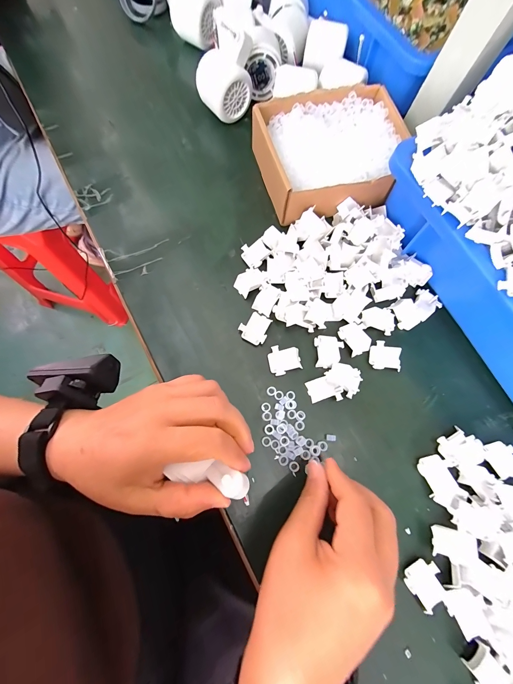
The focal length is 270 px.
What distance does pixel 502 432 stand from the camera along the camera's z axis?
0.269 meters

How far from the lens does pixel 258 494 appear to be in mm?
242

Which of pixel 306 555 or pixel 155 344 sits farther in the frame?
pixel 155 344

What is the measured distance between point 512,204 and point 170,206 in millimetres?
336

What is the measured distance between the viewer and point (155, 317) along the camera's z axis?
0.283 m

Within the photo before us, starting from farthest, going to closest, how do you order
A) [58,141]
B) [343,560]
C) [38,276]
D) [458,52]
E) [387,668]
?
[38,276] > [58,141] > [458,52] > [387,668] > [343,560]

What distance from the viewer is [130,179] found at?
331 mm

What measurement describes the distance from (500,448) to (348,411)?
0.488 ft

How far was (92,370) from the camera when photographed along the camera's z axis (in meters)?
0.223

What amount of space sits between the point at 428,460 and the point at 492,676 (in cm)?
15.7

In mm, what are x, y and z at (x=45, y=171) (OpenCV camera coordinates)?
(-394, -317, 502)

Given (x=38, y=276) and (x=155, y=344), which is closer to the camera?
(x=155, y=344)

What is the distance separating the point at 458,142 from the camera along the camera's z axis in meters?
0.225

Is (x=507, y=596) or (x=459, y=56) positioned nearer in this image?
(x=507, y=596)

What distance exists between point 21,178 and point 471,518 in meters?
0.830

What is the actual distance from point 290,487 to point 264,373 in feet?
0.346

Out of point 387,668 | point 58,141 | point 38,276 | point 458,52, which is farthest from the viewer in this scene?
point 38,276

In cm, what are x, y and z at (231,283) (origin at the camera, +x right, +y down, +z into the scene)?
(-2.8, -6.5, 30.0)

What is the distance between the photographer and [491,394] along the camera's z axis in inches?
11.19

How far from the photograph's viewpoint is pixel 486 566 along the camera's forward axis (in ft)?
0.723

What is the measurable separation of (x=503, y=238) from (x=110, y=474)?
34.9cm

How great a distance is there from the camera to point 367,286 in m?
0.297

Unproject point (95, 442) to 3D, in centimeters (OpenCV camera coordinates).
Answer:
(-10.8, 6.8, 18.2)
